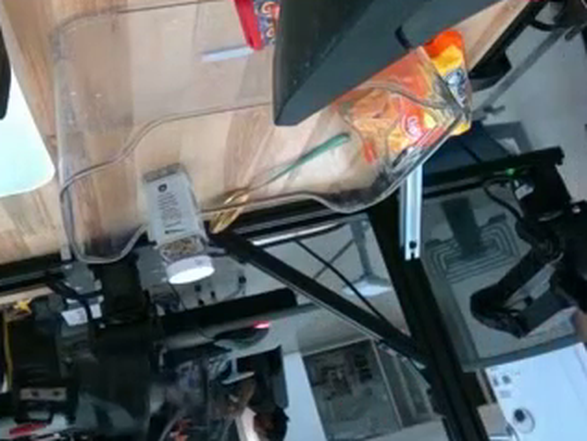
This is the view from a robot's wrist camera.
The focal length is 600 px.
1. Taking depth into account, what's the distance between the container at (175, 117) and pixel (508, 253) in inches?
74.3 inches
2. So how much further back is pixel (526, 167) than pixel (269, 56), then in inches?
17.9 inches
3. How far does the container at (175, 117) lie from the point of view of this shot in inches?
19.4 inches
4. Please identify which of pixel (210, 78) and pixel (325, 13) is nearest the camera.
Pixel (325, 13)
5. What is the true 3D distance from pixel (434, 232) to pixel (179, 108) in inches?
77.2 inches
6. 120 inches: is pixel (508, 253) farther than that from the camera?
No
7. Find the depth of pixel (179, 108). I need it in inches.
18.8 inches
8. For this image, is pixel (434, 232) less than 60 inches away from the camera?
No
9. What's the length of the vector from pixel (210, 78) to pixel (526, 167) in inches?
23.2 inches
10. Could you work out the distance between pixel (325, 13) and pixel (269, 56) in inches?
15.2 inches
